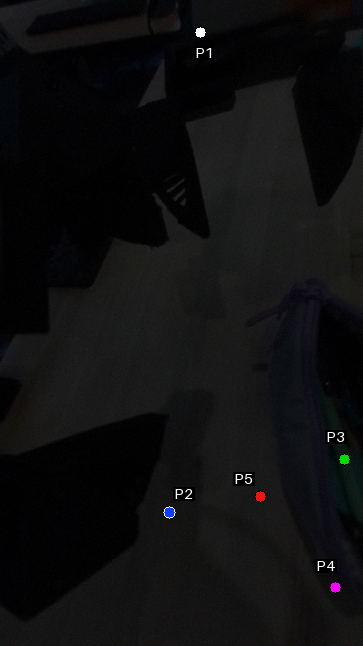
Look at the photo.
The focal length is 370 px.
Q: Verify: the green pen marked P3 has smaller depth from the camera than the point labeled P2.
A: Yes
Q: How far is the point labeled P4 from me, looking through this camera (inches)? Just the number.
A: 9.3
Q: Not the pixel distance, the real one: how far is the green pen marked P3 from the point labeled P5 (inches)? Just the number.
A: 2.7
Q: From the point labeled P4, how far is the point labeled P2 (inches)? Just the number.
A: 4.8
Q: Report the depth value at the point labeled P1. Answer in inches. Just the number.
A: 9.5
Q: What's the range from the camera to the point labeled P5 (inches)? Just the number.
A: 10.9
